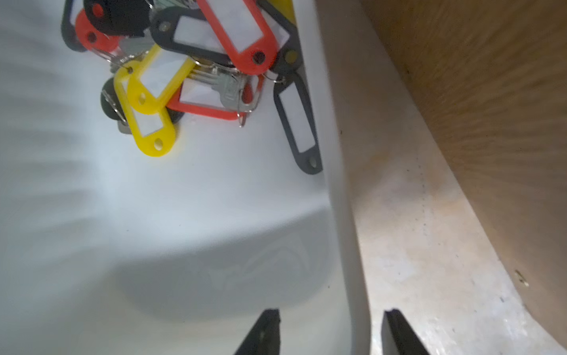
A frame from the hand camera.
1. How far back from the lens is the keys located at [195, 43]? No need to be exact.
0.13 m
2. For this image, determine the depth of the spot at pixel [222, 33]. No need to be exact.
0.12 m
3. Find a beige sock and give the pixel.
Not visible
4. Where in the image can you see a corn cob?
No corn cob in view
